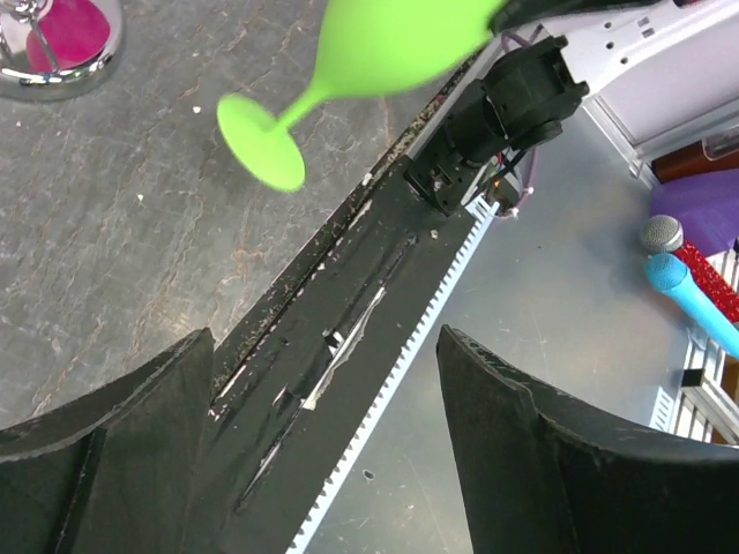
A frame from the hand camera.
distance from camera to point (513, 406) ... 9.3cm
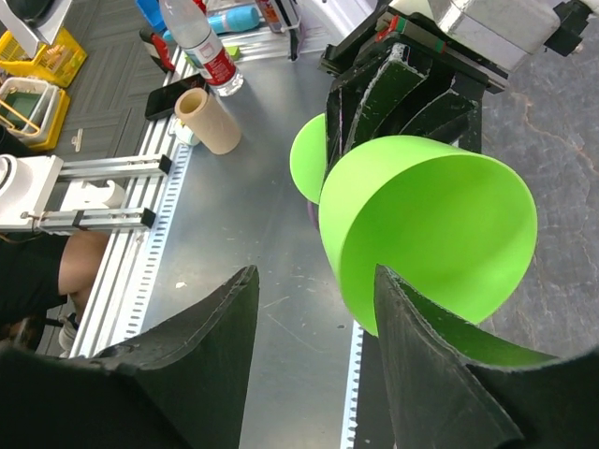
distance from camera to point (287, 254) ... 59.9cm
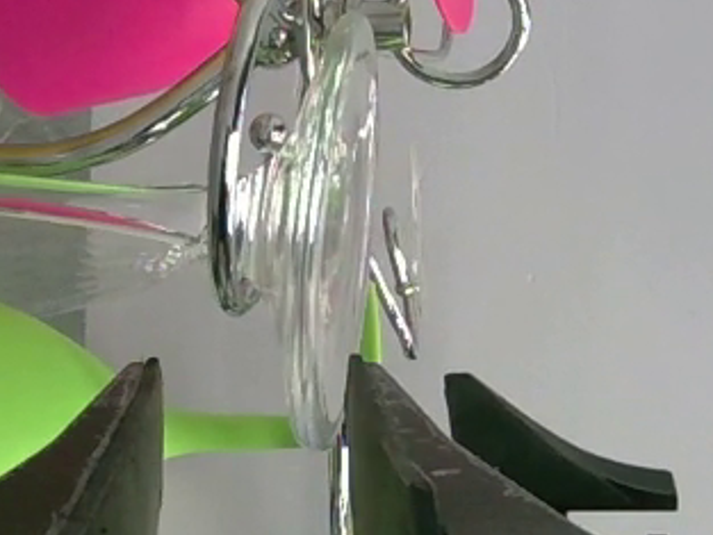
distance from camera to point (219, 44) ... 34.8cm
